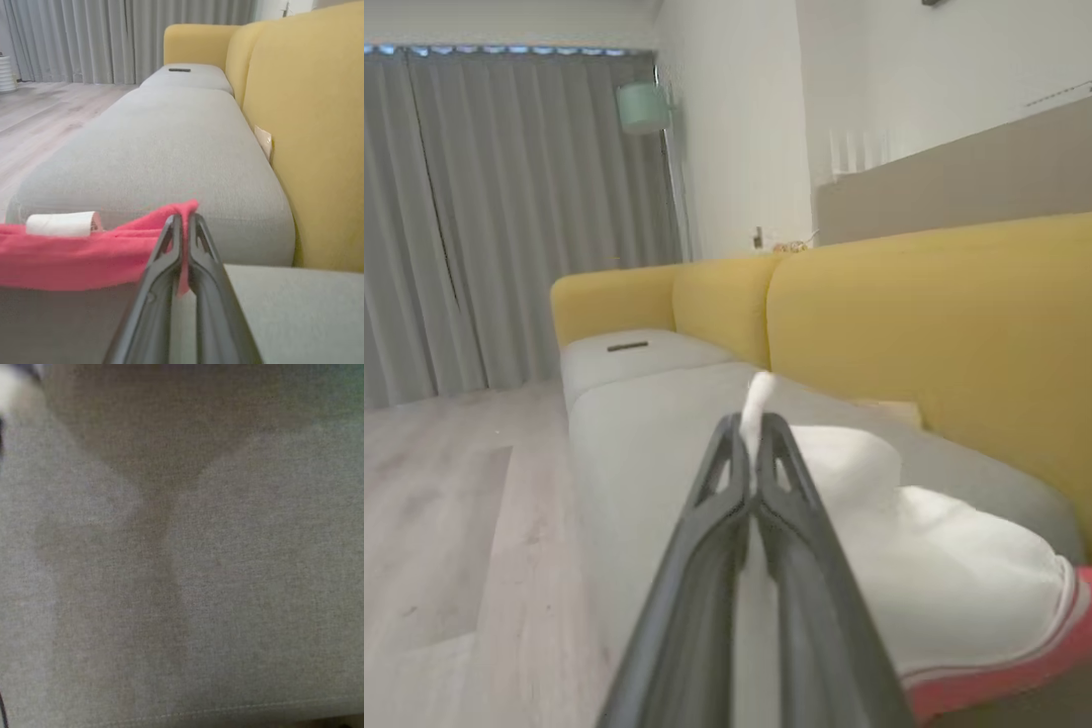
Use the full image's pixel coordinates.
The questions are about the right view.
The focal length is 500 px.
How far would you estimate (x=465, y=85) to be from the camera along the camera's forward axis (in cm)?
311.4

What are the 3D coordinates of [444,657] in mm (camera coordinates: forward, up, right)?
(903, -550, -531)

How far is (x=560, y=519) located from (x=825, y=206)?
132.0cm

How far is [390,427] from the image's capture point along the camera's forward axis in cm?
263.4

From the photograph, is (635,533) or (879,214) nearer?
(635,533)

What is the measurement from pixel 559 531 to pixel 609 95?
3101 mm

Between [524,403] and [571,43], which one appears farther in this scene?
[571,43]

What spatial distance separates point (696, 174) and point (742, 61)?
3.135 feet

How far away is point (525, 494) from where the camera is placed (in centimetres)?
159.8

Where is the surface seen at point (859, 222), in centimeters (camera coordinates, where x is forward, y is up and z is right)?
(155.6, 44.5, 41.3)

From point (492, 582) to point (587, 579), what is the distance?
23.0cm

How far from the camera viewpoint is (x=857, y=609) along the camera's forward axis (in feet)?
0.197

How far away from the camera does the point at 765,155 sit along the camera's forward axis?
2.114 meters

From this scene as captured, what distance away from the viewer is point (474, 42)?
9.999 feet

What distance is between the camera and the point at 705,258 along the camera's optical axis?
3.122 m

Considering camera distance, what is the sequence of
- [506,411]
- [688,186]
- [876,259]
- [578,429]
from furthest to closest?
[688,186] → [506,411] → [578,429] → [876,259]

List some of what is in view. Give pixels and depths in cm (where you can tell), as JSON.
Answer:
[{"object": "garment", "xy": [962, 577]}, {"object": "yellow backrest", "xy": [1033, 343], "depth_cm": 66.9}]

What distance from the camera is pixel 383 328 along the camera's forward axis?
3135 millimetres
